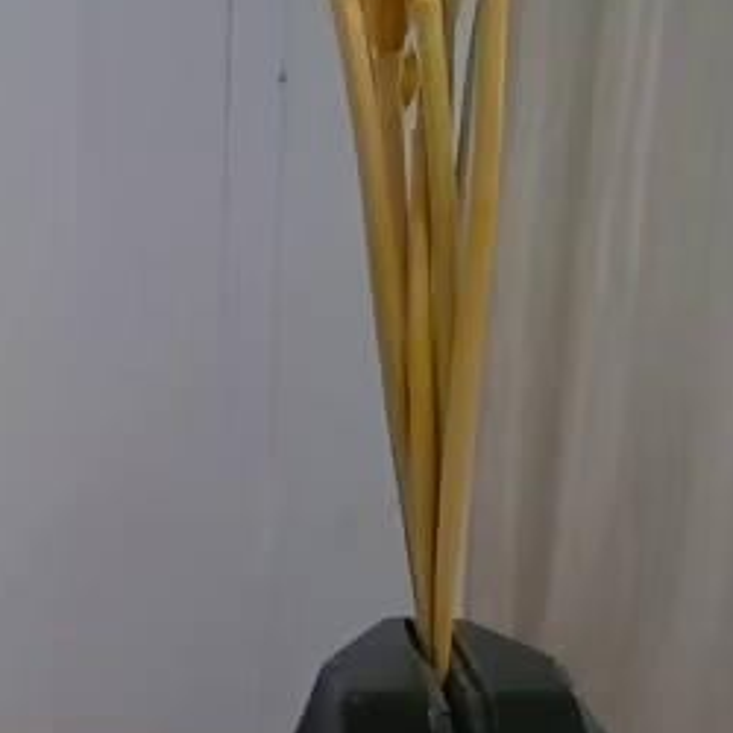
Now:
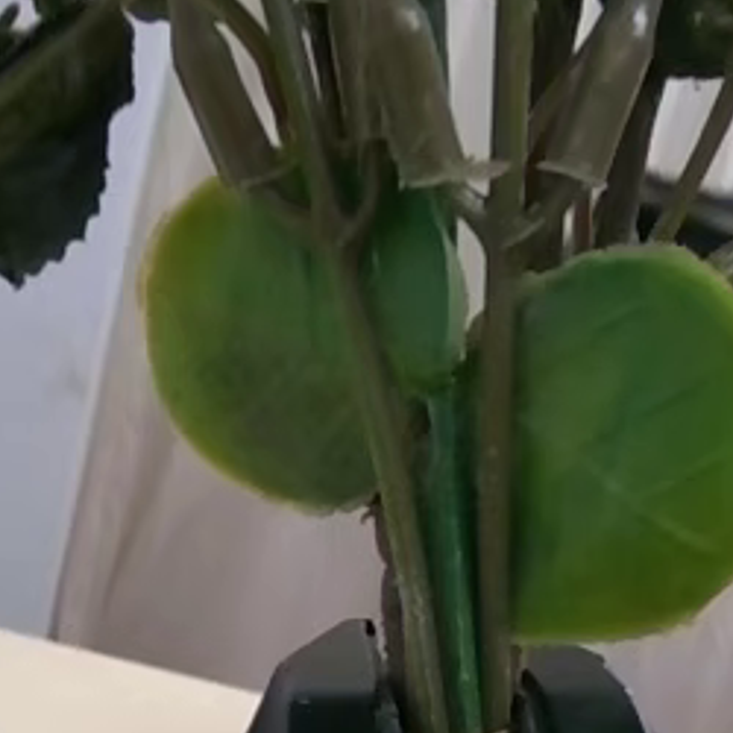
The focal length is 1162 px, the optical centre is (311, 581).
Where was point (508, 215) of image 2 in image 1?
moved
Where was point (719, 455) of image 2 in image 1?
moved
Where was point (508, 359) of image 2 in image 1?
moved
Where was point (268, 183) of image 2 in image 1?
moved
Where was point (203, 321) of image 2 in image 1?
moved
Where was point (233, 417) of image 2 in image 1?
moved
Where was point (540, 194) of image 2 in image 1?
moved
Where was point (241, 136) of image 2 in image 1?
moved
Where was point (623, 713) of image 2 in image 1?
on the gripper
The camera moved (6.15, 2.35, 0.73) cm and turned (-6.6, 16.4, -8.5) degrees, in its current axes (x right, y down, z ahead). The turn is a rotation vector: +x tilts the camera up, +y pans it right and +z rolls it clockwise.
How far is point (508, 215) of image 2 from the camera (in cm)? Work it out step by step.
Same point in image 1: it moved, so can't triangulate
Depth ≈ 7.5 cm
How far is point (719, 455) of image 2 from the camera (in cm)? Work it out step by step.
Same point in image 1: it moved, so can't triangulate
Depth ≈ 7.4 cm
